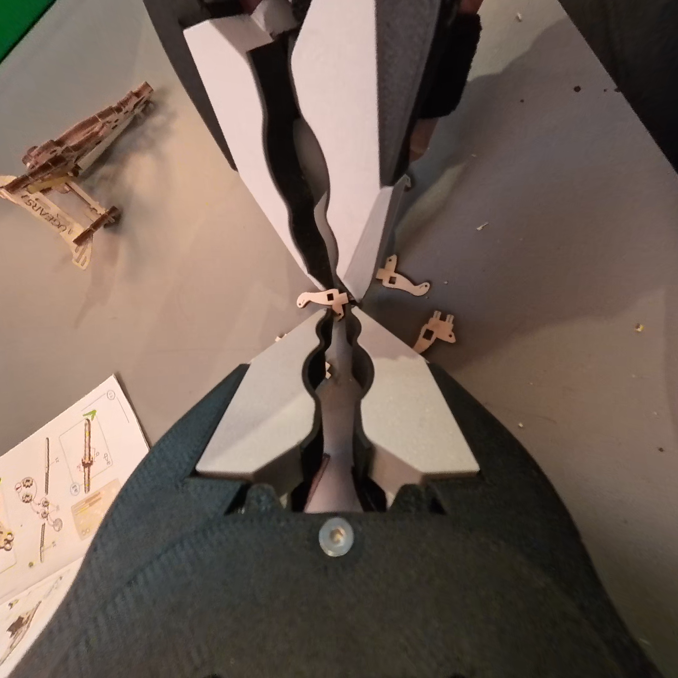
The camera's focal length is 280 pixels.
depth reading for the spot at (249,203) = 169 millimetres
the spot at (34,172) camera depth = 153 millimetres
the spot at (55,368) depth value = 194 millimetres
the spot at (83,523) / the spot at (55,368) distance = 102 millimetres
